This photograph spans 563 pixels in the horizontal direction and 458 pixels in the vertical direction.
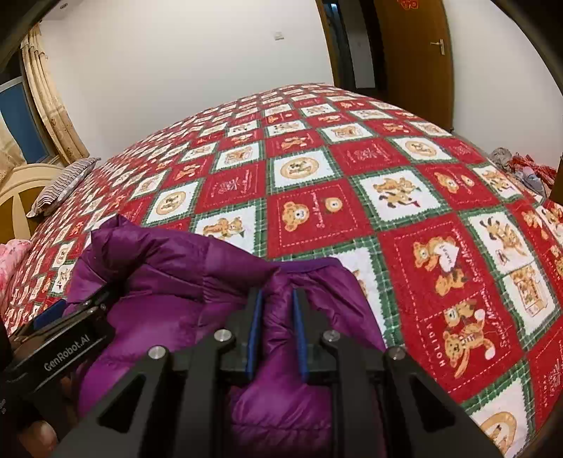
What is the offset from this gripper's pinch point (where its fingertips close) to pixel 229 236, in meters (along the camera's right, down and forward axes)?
(-0.047, -0.040, 0.086)

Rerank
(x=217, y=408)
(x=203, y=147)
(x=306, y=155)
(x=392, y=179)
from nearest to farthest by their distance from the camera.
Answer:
1. (x=217, y=408)
2. (x=392, y=179)
3. (x=306, y=155)
4. (x=203, y=147)

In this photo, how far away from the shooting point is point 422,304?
0.386ft

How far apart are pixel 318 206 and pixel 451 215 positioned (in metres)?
0.140

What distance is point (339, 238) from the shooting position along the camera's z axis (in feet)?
0.585

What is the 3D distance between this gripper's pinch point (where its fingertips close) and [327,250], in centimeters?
6.7

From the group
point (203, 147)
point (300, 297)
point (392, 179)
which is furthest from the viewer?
point (203, 147)

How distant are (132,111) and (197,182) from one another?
2.035m

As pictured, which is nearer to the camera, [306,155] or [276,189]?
[276,189]

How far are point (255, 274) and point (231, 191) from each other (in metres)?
0.183

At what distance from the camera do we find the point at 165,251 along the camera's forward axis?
0.113 meters

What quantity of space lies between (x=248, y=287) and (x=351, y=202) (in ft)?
0.463

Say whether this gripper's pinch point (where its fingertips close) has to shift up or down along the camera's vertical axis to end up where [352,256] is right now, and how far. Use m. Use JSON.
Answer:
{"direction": "up", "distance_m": 0.024}

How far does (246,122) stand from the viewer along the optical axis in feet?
1.711

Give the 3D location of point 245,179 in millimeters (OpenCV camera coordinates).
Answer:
(-40, -83, 287)

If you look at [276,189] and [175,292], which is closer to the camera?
[175,292]

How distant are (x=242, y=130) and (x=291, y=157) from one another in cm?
24.0

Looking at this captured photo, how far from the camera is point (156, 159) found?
20.24 inches

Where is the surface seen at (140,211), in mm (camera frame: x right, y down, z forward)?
(-221, -48, 304)

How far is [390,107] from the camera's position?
418mm

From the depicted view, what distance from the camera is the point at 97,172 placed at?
0.878m

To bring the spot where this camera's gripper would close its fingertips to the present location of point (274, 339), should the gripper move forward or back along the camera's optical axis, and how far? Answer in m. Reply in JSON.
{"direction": "back", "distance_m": 0.033}

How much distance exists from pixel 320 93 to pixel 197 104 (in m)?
1.510

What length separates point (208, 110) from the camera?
94.7 centimetres

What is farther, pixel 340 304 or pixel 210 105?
pixel 210 105

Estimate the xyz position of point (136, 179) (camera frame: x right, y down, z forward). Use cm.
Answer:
(-34.1, -15.2, 43.9)

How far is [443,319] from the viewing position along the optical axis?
0.105 m
